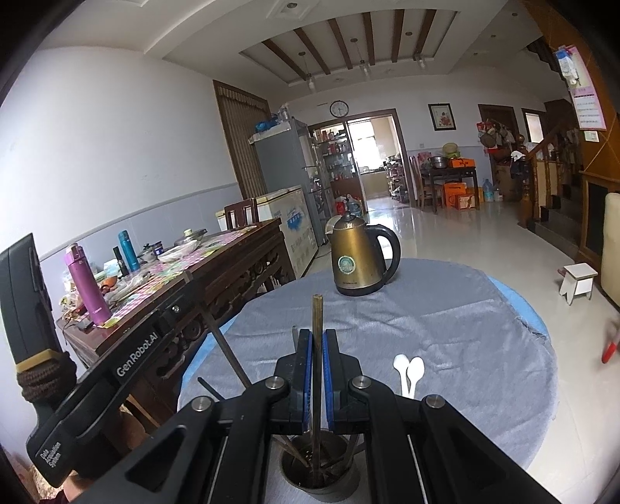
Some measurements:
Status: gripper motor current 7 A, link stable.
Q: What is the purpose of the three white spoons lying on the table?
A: There are only two white spoons.
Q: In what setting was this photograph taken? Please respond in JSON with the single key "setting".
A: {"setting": "home interior"}
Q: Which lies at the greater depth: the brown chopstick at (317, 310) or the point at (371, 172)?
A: The point at (371, 172)
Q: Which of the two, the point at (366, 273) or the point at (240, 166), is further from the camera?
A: The point at (240, 166)
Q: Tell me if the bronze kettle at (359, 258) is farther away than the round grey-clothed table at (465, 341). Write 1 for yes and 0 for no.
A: 1
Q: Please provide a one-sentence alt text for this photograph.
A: A black gripper holds a slender stick above a dark cup on a cloth-covered table in a spacious home.
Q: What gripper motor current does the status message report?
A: 7 A
